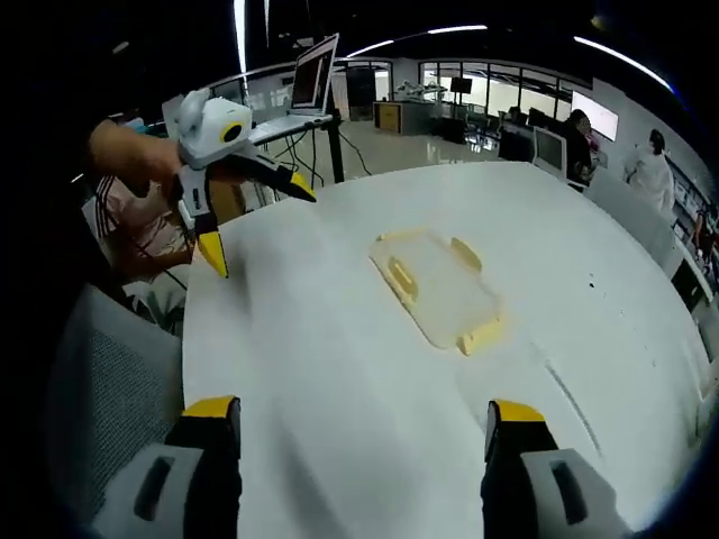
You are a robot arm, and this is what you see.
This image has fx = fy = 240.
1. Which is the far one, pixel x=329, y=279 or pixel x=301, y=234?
pixel x=301, y=234
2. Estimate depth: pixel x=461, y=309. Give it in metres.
0.251
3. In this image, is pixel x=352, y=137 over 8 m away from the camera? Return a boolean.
false
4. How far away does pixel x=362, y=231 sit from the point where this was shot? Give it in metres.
0.364
